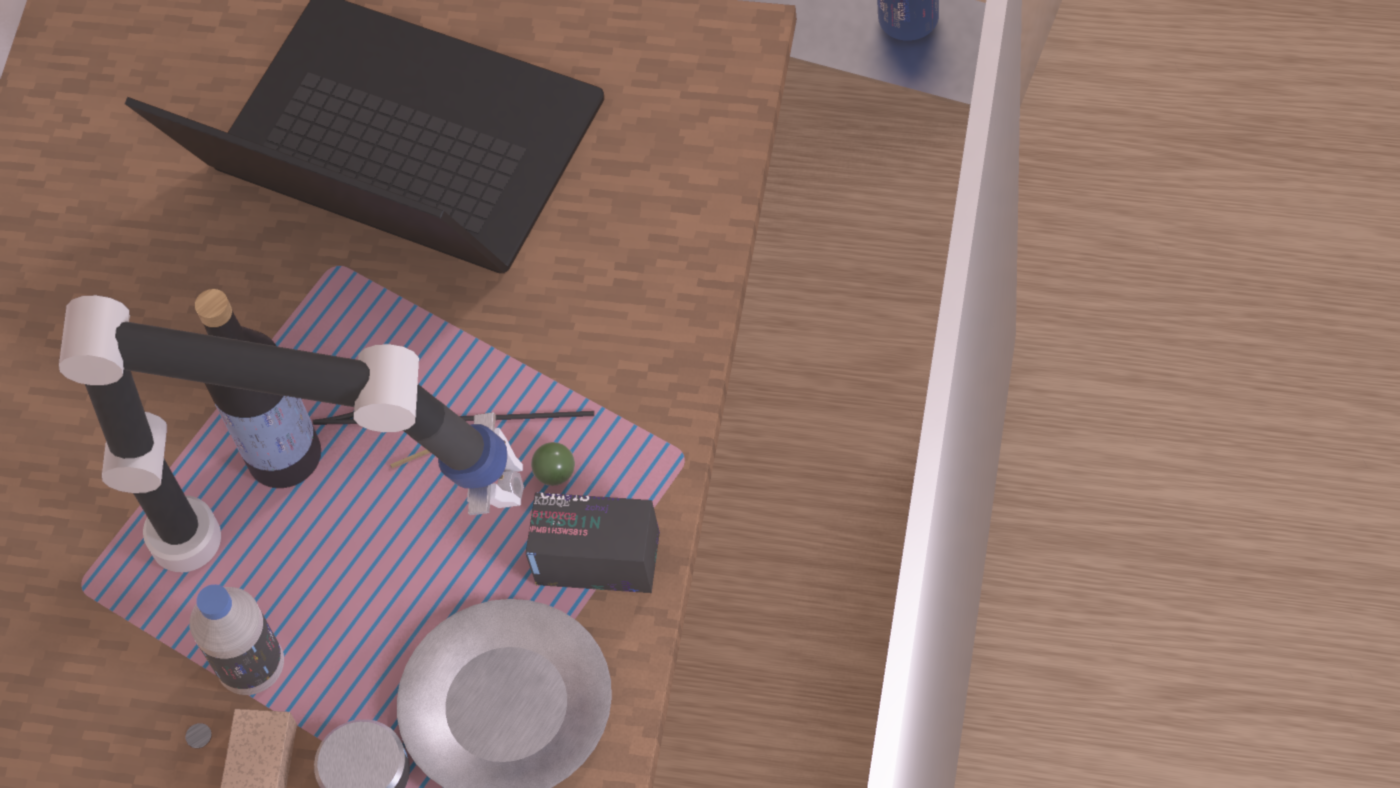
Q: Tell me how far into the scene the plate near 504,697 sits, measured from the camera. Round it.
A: 2.7 meters
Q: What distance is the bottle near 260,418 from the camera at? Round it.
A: 2.7 meters
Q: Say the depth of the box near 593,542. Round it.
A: 2.7 meters
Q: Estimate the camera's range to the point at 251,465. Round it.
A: 2.8 meters
